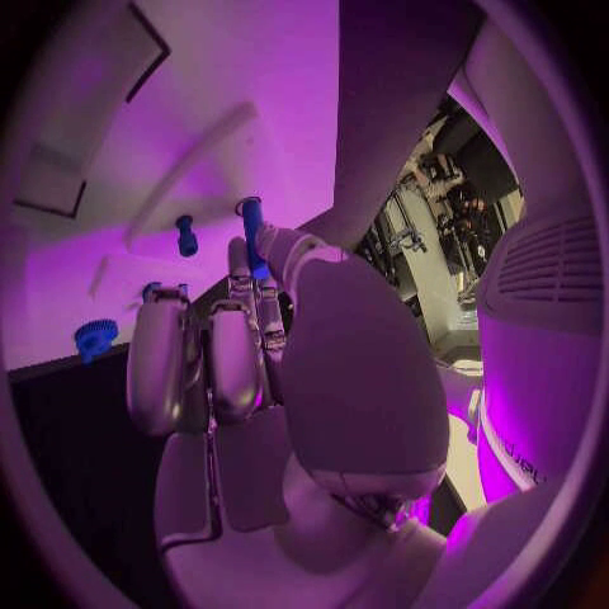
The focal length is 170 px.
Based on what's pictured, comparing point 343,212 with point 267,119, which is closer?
point 267,119

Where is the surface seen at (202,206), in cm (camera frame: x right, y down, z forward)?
(-6.5, -5.2, 9.5)

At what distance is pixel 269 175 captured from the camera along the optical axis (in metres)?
0.11

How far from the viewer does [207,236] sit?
128mm

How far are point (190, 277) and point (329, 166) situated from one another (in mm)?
175

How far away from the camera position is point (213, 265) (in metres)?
0.18

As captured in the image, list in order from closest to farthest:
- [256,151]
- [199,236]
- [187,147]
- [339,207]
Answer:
[187,147]
[256,151]
[199,236]
[339,207]

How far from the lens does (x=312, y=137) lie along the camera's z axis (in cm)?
9.8

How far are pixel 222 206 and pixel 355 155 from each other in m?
0.13

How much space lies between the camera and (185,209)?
8.9cm

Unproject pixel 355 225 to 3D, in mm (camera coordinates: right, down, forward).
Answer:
(124, -140, 350)

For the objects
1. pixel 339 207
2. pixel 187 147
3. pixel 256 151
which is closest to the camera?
pixel 187 147

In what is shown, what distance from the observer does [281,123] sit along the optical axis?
7.8cm

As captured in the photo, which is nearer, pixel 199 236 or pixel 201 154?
pixel 201 154

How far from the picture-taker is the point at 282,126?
3.15 inches

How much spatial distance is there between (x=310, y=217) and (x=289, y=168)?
10.0 centimetres

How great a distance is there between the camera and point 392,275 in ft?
1.92

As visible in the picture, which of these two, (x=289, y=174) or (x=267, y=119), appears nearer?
(x=267, y=119)

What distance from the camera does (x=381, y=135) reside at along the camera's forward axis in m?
0.12

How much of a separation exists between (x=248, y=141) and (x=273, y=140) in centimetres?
1.8

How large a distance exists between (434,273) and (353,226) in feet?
9.78

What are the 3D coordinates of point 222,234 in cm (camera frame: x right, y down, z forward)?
(-6.9, -5.1, 13.9)

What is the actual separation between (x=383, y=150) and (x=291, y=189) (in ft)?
0.37
